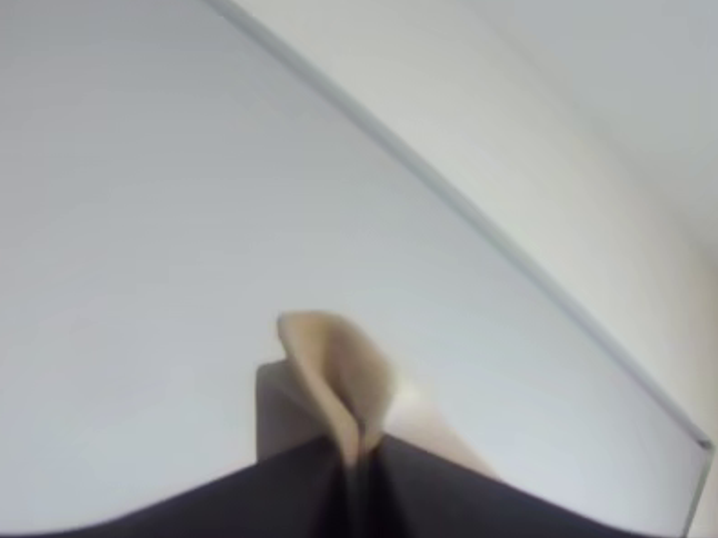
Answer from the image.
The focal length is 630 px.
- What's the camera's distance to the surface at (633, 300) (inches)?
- 49.7 inches.
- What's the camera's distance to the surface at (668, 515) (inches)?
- 47.3 inches.
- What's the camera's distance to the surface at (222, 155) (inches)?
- 36.4 inches.
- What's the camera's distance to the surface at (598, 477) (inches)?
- 44.4 inches.
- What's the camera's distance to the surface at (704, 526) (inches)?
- 49.5 inches.
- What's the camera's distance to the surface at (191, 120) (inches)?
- 36.0 inches.
